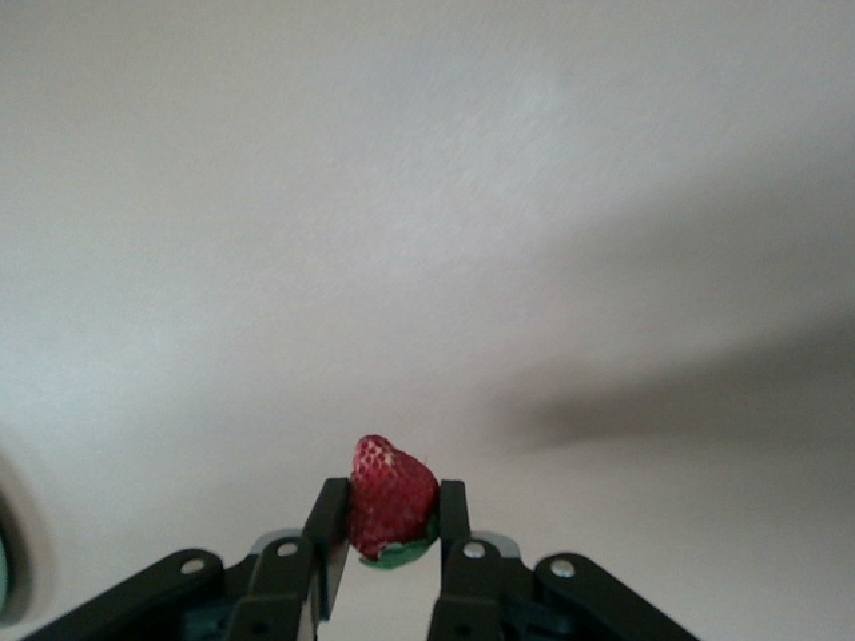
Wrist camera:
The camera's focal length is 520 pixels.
What's the camera's distance to the small red strawberry in mm? No need to be exact.
Approximately 142 mm
How wide is the small red strawberry where the fingers would close on it in mm? No need to be exact.
Approximately 25 mm
